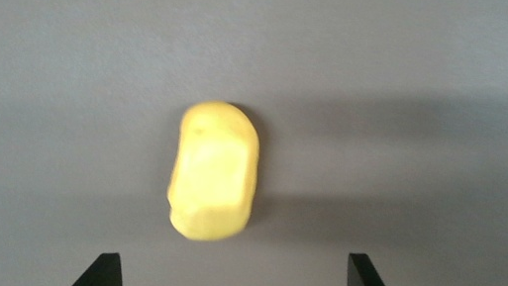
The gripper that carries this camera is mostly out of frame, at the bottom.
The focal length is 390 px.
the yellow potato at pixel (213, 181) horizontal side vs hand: Left.
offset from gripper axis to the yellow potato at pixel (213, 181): Left: 1.7 cm and up: 2.9 cm.
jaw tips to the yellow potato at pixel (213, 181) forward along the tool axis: 6.2 cm.
